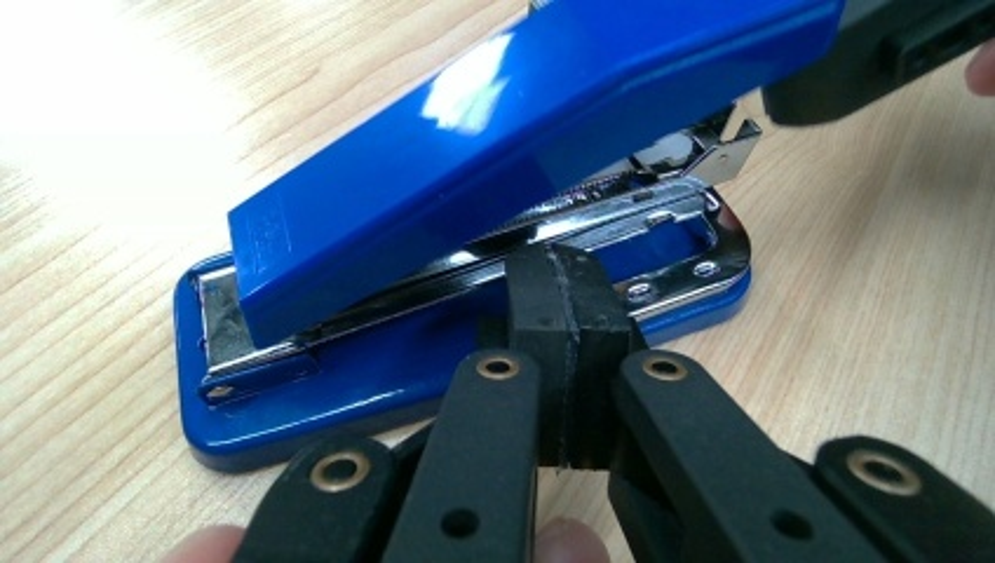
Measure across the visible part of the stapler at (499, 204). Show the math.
Real span ~ 15.9 cm
Edges: (177, 307), (933, 67)
Apparent span = sqrt((933 - 177)**2 + (307 - 67)**2) = 793 px
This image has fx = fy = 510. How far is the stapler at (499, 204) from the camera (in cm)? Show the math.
Depth = focal length * real span / apparent span = 510 * 15.9 / 793 = 10.2 cm
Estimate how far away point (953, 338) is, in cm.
12.9
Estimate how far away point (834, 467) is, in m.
0.050
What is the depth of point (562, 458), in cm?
7.3
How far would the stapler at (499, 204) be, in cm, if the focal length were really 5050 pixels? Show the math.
Depth = focal length * real span / apparent span = 5050 * 15.9 / 793 = 101.3 cm
